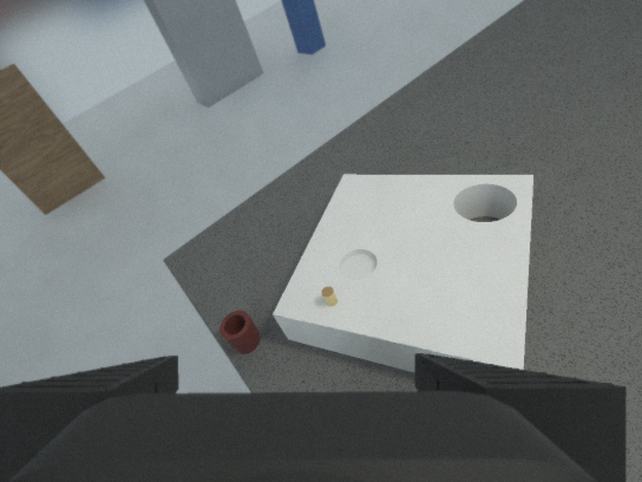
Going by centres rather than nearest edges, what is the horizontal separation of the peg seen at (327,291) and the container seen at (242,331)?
3.7 in
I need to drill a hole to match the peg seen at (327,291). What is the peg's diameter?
0.4 in
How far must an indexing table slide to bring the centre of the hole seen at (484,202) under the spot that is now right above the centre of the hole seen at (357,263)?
4.9 in
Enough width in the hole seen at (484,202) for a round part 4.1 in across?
no
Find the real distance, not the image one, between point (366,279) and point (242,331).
4.7 in
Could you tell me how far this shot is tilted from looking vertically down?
46 degrees
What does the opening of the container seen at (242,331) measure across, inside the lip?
0.8 in
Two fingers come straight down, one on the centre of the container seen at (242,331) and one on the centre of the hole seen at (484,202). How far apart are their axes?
9.7 in
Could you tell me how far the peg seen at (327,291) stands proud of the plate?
0.5 in
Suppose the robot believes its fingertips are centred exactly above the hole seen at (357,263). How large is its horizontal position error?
6.3 in
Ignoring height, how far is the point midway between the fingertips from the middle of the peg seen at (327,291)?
5.0 in
